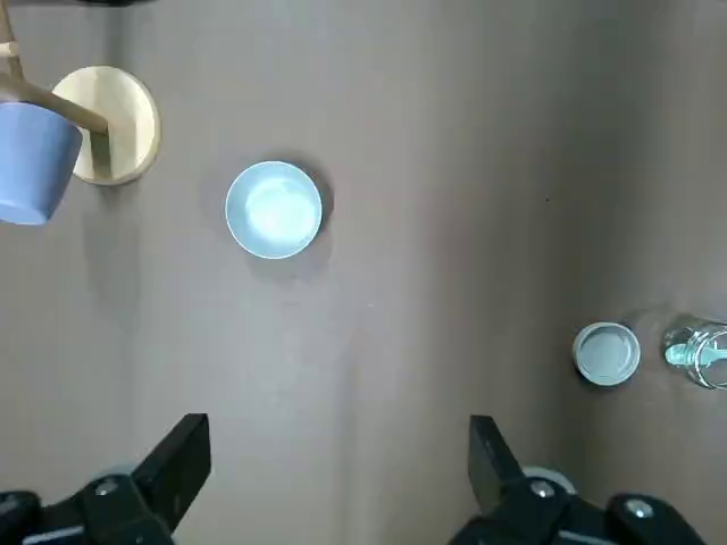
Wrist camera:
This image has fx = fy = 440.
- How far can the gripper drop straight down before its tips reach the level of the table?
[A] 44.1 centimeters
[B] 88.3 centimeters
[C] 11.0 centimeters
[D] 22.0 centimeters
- A
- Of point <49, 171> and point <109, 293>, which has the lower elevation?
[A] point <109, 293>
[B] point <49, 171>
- A
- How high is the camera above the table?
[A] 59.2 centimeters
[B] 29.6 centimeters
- A
